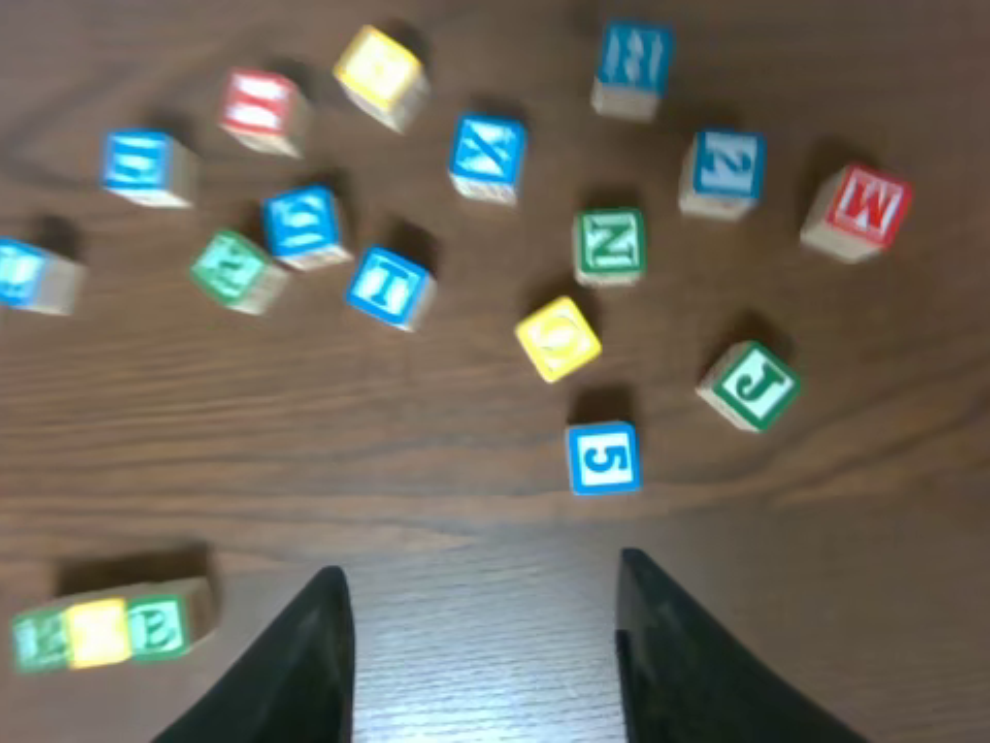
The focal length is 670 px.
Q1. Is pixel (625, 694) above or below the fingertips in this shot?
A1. Pixel (625, 694) appears below the fingertips in the shot.

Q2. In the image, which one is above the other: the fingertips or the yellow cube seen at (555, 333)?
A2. In the image, the yellow cube seen at (555, 333) is above the fingertips.

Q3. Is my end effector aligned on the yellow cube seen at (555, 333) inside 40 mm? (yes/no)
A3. no

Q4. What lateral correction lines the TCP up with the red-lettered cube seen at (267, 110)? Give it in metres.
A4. The lateral move that lines the hand up with the red-lettered cube seen at (267, 110) is 0.099 m left.

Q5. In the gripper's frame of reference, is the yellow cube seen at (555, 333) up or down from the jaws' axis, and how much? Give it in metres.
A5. The up/down move of the end effector in its own frame that lines it up with the yellow cube seen at (555, 333) is 0.043 m down.

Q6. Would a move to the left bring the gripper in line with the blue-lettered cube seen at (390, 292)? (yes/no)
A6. yes

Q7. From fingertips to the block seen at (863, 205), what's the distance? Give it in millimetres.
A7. The block seen at (863, 205) lies roughly 292 mm from the fingertips.

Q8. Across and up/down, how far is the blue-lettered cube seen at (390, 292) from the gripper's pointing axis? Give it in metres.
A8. To center the blue-lettered cube seen at (390, 292) on the tool axis, the gripper moves 0.036 m left and 0.028 m down.

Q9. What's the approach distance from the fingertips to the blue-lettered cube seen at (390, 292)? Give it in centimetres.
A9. Moving straight along its axis, the tool tip reaches the level of the blue-lettered cube seen at (390, 292) after 23.3 cm.

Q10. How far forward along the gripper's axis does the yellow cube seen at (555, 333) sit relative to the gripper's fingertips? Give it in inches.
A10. Moving straight along its axis, the tool tip reaches the level of the yellow cube seen at (555, 333) after 8.5 in.

